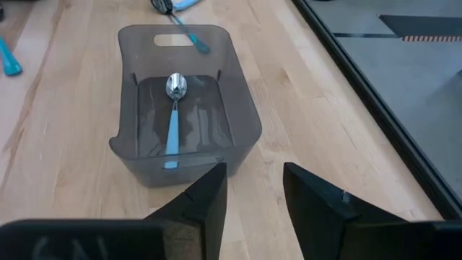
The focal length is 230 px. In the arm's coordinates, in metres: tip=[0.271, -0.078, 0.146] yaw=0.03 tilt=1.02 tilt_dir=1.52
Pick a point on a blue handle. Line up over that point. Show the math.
Blue handle: at (11, 67)
Spot straight below the gripper: (223, 245)
Error right in the image ≈ -0.298 m
Error up in the image ≈ 0.212 m
Image right, in the arm's axes = (cos(yaw), sin(yaw)) = (cos(0.03), sin(0.03)) = (1.000, 0.030)
Image up, in the arm's axes = (-sin(yaw), cos(yaw)) = (-0.030, 1.000)
Move = error right × image right + error up × image up = -0.298 × (1.000, 0.030) + 0.212 × (-0.030, 1.000) = (-0.304, 0.203) m
New position = tip + move = (0.271, -0.078) + (-0.304, 0.203) = (-0.033, 0.125) m
Distance to move = √((-0.304)² + 0.203²) = 0.366 m
Lined up before moving (within 0.02 m)? 0.366 ≥ 0.02, so no
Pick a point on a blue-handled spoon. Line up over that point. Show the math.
Blue-handled spoon: at (175, 86)
Spot straight below the gripper: (223, 245)
Error right in the image ≈ -0.074 m
Error up in the image ≈ 0.201 m
Image right, in the arm's axes = (cos(yaw), sin(yaw)) = (cos(0.03), sin(0.03)) = (1.000, 0.030)
Image up, in the arm's axes = (-sin(yaw), cos(yaw)) = (-0.030, 1.000)
Move = error right × image right + error up × image up = -0.074 × (1.000, 0.030) + 0.201 × (-0.030, 1.000) = (-0.080, 0.199) m
New position = tip + move = (0.271, -0.078) + (-0.080, 0.199) = (0.191, 0.121) m
Distance to move = √((-0.080)² + 0.199²) = 0.214 m
Lined up before moving (within 0.02 m)? 0.214 ≥ 0.02, so no
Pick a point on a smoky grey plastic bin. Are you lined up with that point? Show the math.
Smoky grey plastic bin: at (219, 119)
Spot straight below the gripper: (223, 245)
Error right in the image ≈ -0.010 m
Error up in the image ≈ 0.160 m
Image right, in the arm's axes = (cos(yaw), sin(yaw)) = (cos(0.03), sin(0.03)) = (1.000, 0.030)
Image up, in the arm's axes = (-sin(yaw), cos(yaw)) = (-0.030, 1.000)
Move = error right × image right + error up × image up = -0.010 × (1.000, 0.030) + 0.160 × (-0.030, 1.000) = (-0.015, 0.160) m
New position = tip + move = (0.271, -0.078) + (-0.015, 0.160) = (0.256, 0.082) m
Distance to move = √((-0.015)² + 0.160²) = 0.161 m
Lined up (within 0.02 m)? 0.161 ≥ 0.02, so no
